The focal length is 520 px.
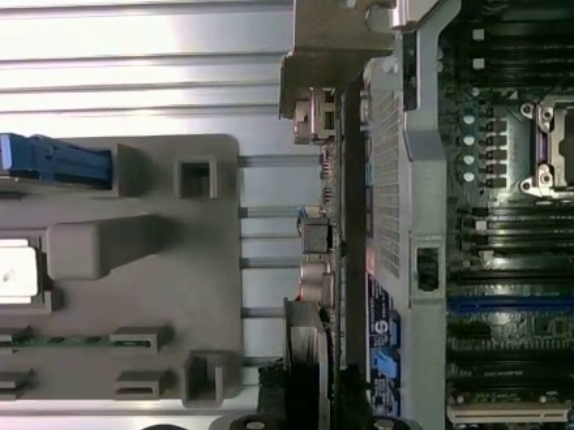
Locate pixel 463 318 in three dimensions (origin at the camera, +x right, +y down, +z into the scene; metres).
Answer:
(0.133, 0.078, 0.383)

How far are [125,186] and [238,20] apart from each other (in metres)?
0.155

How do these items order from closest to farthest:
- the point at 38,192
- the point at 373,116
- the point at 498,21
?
the point at 373,116, the point at 498,21, the point at 38,192

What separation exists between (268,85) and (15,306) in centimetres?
26.1

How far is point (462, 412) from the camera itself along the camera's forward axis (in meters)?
0.375

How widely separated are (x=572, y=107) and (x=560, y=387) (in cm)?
20.9

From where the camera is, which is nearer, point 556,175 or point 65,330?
point 556,175

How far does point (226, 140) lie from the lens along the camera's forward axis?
40.0 cm

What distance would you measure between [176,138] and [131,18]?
0.101 metres

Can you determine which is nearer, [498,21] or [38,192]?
[498,21]

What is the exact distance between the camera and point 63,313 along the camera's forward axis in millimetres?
404

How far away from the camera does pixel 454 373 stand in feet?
1.262

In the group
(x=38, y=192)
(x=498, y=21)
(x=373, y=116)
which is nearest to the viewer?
(x=373, y=116)

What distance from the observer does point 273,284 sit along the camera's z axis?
407 mm

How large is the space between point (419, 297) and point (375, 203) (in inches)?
4.63

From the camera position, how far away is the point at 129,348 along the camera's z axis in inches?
14.88

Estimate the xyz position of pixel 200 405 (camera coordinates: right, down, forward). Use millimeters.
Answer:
(-63, 140, 371)

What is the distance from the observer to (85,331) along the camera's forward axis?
1.327 ft

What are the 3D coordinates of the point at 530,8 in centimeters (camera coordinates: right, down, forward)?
(16.8, -14.3, 35.7)

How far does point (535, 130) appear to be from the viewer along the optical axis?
0.373 metres

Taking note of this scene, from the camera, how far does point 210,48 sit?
40.2cm

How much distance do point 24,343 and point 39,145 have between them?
0.194 meters
